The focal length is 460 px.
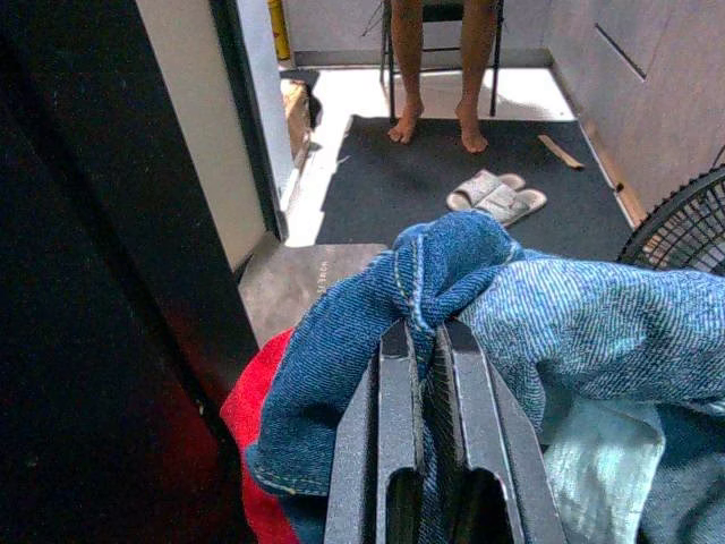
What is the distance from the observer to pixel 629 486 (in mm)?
116

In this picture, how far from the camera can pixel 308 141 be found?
151.1 cm

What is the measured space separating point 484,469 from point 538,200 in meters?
1.351

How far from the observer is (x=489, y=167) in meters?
1.458

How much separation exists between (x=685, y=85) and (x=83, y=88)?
122.9 centimetres

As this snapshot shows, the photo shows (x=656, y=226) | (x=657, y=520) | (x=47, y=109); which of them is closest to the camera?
(x=657, y=520)

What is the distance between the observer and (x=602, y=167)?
1.449 metres

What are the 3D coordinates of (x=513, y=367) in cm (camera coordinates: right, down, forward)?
(3.3, 2.1, 10.3)

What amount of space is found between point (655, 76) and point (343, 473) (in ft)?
4.622

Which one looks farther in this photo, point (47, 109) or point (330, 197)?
point (330, 197)

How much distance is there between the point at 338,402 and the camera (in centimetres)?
11.0

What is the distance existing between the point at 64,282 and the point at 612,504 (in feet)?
0.669

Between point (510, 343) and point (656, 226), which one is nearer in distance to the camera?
point (510, 343)

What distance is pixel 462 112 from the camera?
1.494 m

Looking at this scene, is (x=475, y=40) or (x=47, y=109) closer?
(x=47, y=109)

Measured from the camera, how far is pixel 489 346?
10.4 centimetres

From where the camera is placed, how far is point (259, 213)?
1.121m

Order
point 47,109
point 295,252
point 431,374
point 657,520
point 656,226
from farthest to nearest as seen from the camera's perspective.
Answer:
1. point 295,252
2. point 656,226
3. point 47,109
4. point 657,520
5. point 431,374

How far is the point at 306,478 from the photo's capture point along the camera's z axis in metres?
0.113

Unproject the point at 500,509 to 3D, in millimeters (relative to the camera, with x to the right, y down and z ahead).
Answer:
(19, 34, 66)

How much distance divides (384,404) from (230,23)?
98.5 cm

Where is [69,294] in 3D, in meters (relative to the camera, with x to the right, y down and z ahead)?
(-0.123, 0.009, 0.188)

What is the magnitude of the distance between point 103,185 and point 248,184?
874 mm
